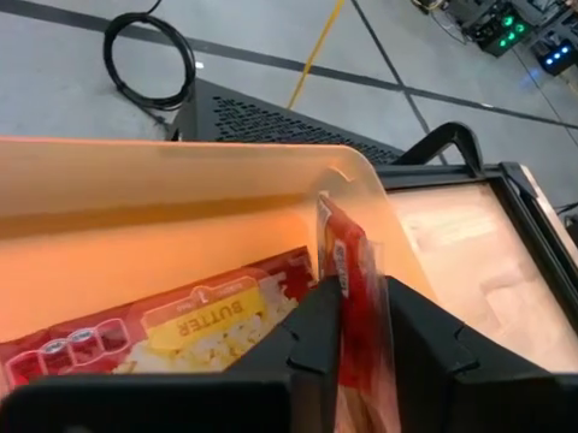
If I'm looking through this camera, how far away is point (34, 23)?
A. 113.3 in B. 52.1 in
B. 52.1 in
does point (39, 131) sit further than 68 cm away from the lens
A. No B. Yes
B. Yes
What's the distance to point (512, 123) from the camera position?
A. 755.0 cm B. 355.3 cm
B. 355.3 cm
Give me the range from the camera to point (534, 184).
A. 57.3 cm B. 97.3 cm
A. 57.3 cm
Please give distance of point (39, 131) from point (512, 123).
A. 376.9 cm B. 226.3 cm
A. 376.9 cm
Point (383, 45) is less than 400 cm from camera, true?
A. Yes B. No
A. Yes
